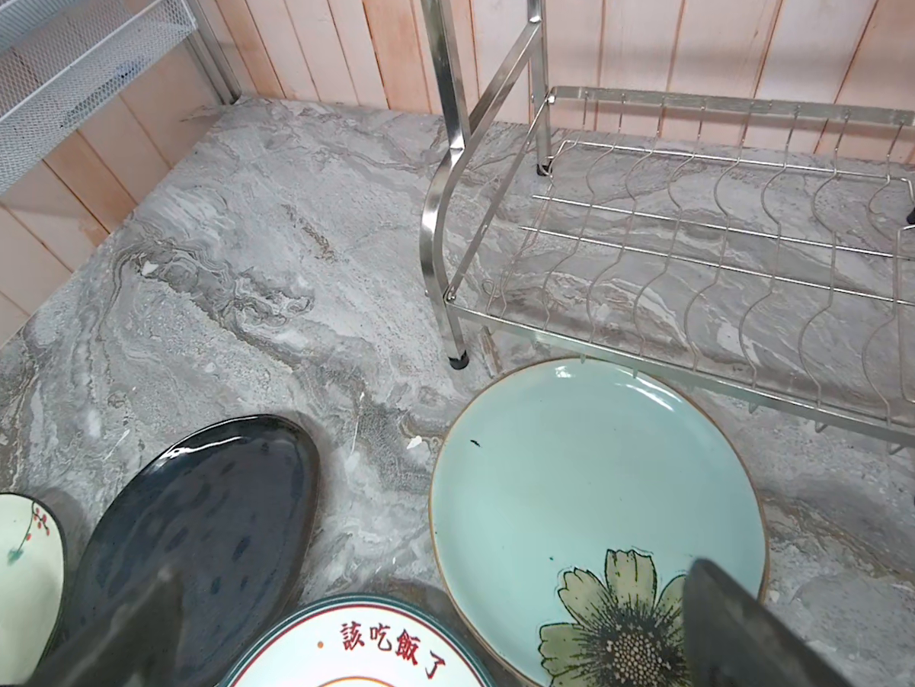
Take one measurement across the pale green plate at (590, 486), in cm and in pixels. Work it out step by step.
Actual size ≈ 19.5 cm
Opposite edges: (500, 658), (684, 398)
Size in the image = √((684 − 500)² + (658 − 398)²) = 319 px
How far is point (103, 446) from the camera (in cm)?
46.0
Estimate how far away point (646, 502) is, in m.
0.332
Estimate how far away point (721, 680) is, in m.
0.084
